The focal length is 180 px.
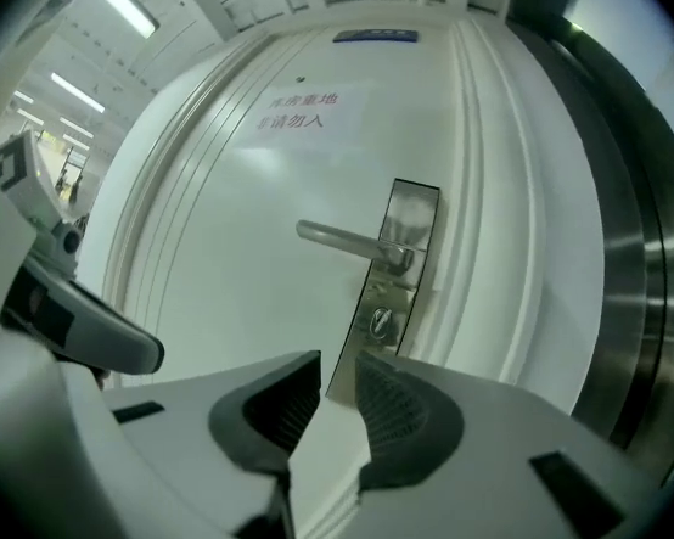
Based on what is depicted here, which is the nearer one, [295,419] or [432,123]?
[295,419]

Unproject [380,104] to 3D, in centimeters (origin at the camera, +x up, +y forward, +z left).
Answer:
(34.1, 29.4, -8.9)

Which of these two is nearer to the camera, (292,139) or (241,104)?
(292,139)

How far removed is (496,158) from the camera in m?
0.195

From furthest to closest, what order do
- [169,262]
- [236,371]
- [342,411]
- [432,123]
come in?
[169,262]
[432,123]
[342,411]
[236,371]

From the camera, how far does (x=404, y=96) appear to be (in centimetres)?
28.6

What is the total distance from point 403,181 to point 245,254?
29.1 cm

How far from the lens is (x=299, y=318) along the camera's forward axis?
26.7cm

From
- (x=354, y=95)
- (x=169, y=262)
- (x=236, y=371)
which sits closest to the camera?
(x=236, y=371)

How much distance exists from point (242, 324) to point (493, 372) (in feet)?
1.184

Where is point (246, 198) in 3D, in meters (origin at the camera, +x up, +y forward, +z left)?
(0.137, 0.325, 0.178)

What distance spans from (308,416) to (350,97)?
511mm

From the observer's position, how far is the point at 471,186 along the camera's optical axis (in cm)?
20.8

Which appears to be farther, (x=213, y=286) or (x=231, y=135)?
(x=231, y=135)

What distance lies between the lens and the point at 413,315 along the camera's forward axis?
223mm

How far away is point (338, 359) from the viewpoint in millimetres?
245

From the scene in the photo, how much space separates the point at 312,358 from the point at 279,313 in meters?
0.197

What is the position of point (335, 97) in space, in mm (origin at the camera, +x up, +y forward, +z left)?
(384, 319, 5)

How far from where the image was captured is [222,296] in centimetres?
30.6

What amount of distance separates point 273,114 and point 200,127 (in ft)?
1.084

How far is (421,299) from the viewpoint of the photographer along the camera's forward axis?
0.223 metres

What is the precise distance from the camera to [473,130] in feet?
0.709

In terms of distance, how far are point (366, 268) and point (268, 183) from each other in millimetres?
245
